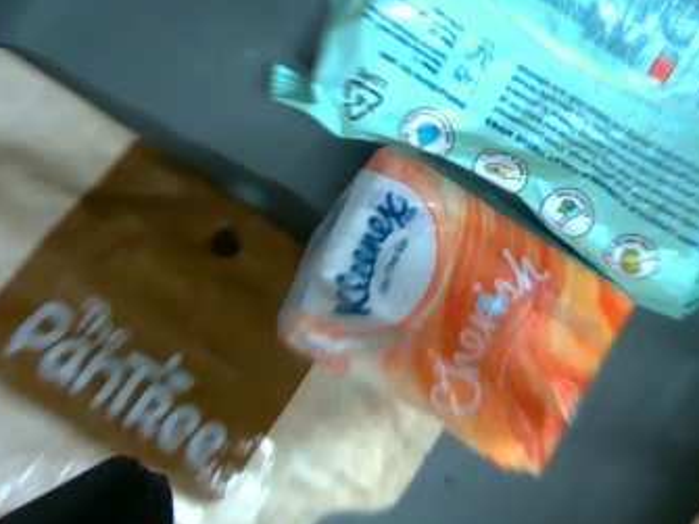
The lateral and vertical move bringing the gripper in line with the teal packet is 0.7 inches to the right and 1.9 inches up.
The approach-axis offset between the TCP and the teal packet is 2.9 inches.
